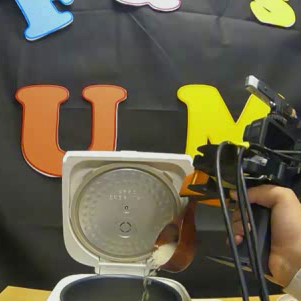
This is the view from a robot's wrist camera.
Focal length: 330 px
For this image, determine the depth of the dark inner pot @ (119,294).
[A] 20 inches [B] 9 inches
A
Depth of the point at (186,130) from the viewer?
[A] 72 inches [B] 51 inches [C] 102 inches [D] 36 inches
D
Tell me the distance from the viewpoint to the point at (197,35).
[A] 17 inches [B] 8 inches [C] 37 inches [D] 4 inches
C
In terms of depth, which comes first from the camera: the point at (297,250) or the point at (49,121)?
[A] the point at (297,250) [B] the point at (49,121)
A
Would the point at (50,89) be more than 16 inches from the camera in this shot?
[A] No [B] Yes
B
Need depth of the point at (202,5) from the camera.
[A] 37 inches [B] 76 inches [C] 316 inches [D] 155 inches
A
Estimate depth: the point at (47,151).
[A] 34 inches [B] 17 inches [C] 8 inches [D] 4 inches
A
